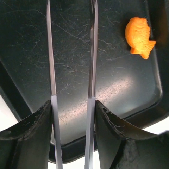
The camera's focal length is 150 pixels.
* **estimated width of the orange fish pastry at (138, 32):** 33 millimetres
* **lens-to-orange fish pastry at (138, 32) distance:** 199 millimetres
